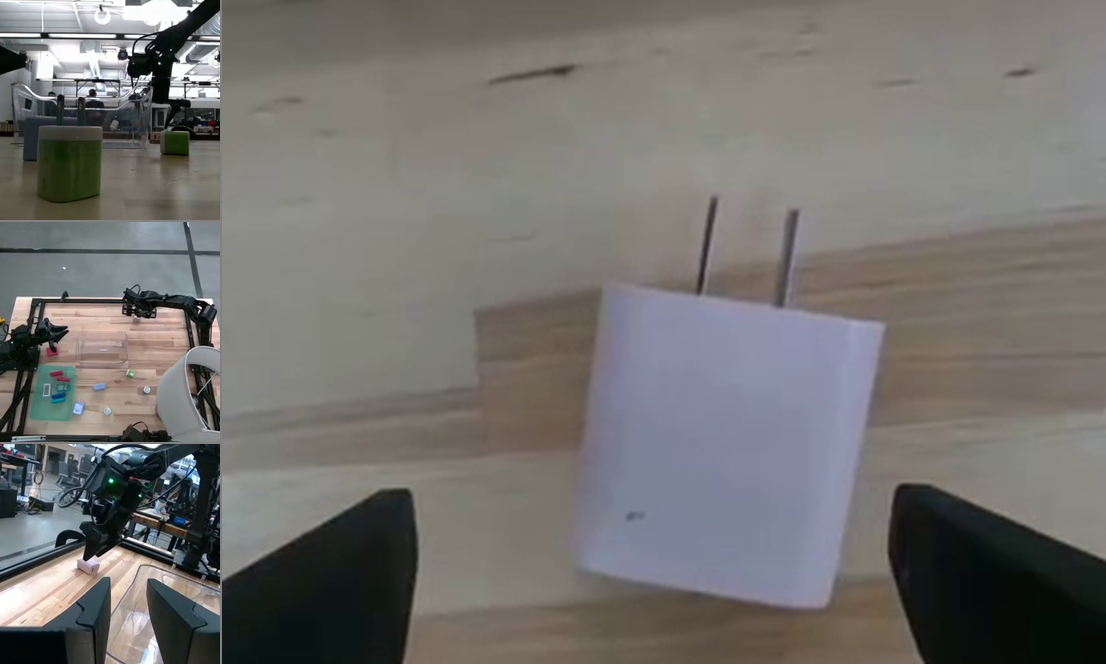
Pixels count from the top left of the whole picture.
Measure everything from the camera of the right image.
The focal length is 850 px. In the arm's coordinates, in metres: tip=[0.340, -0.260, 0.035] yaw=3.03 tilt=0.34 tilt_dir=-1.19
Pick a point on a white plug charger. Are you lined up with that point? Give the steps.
White plug charger: pixel (726, 447)
Where the gripper would land: (678, 490)
Offset right in the image ≈ 0.006 m
Offset up in the image ≈ 0.007 m
Image right, in the arm's axes = (cos(yaw), sin(yaw)) = (cos(3.03), sin(3.03)) = (-0.994, 0.111)
Image up, in the arm's axes = (-sin(yaw), cos(yaw)) = (-0.111, -0.994)
Move = offset right * image right + offset up * image up = 0.006 * (-0.994, 0.111) + 0.007 * (-0.111, -0.994) = (-0.007, -0.006) m
Target = tip + move = (0.340, -0.260) + (-0.007, -0.006) = (0.333, -0.266) m
Distance to move = sqrt((-0.007)^2 + (-0.006)^2) = 0.009 m
Lined up (within 0.02 m)? 0.009 < 0.02, so yes
